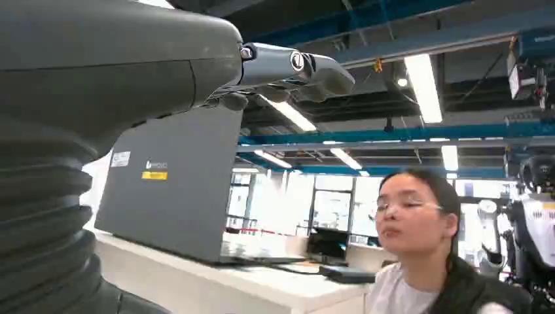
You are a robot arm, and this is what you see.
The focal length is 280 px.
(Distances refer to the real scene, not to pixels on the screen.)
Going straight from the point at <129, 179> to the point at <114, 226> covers 0.095 m.
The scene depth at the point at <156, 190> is 0.489 m.
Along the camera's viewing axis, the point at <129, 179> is 0.540 m out.
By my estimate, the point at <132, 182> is 0.533 m from the camera.
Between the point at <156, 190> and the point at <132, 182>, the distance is 0.079 m.
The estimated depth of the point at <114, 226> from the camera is 0.536 m.
